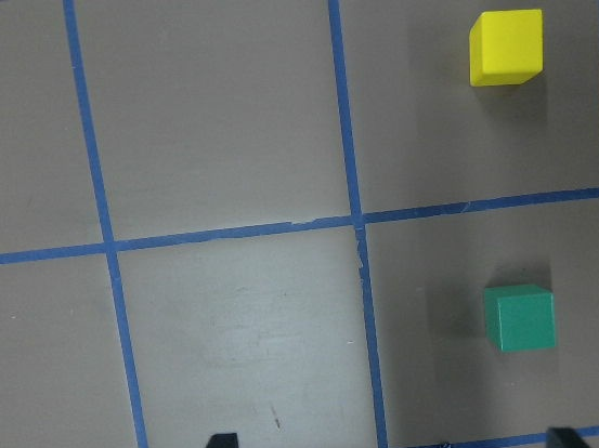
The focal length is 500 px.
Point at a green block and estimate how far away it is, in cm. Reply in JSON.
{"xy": [518, 308], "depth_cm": 43.9}
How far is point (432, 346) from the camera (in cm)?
49.4
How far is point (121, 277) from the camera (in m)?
0.486
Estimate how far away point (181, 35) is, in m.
0.456
